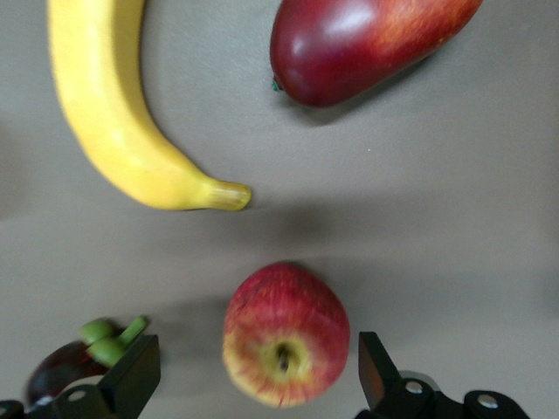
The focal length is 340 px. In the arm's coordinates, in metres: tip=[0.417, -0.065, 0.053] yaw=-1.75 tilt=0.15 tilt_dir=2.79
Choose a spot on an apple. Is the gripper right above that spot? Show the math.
Apple: pixel (286, 333)
Spot straight below the gripper: (263, 324)
Offset right in the image: about 0.012 m
Offset up in the image: about -0.005 m
Image right, in the arm's axes = (cos(yaw), sin(yaw)) = (cos(-1.75), sin(-1.75)) = (-0.178, -0.984)
Image up, in the arm's axes = (-sin(yaw), cos(yaw)) = (0.984, -0.178)
Move = offset right * image right + offset up * image up = 0.012 * (-0.178, -0.984) + (-0.005) * (0.984, -0.178) = (-0.007, -0.011) m
Goal = tip + move = (0.417, -0.065) + (-0.007, -0.011) = (0.410, -0.076) m
Distance to move = sqrt((-0.007)^2 + (-0.011)^2) = 0.013 m
Lined up (within 0.02 m)? 0.013 < 0.02, so yes
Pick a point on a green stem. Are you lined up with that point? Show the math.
Green stem: pixel (108, 351)
Spot straight below the gripper: (263, 324)
Offset right in the image: about -0.098 m
Offset up in the image: about -0.030 m
Image right, in the arm's axes = (cos(yaw), sin(yaw)) = (cos(-1.75), sin(-1.75)) = (-0.178, -0.984)
Image up, in the arm's axes = (-sin(yaw), cos(yaw)) = (0.984, -0.178)
Move = offset right * image right + offset up * image up = -0.098 * (-0.178, -0.984) + (-0.030) * (0.984, -0.178) = (-0.012, 0.102) m
Goal = tip + move = (0.417, -0.065) + (-0.012, 0.102) = (0.405, 0.037) m
Distance to move = sqrt((-0.012)^2 + 0.102^2) = 0.103 m
Lined up (within 0.02 m)? 0.103 >= 0.02, so no
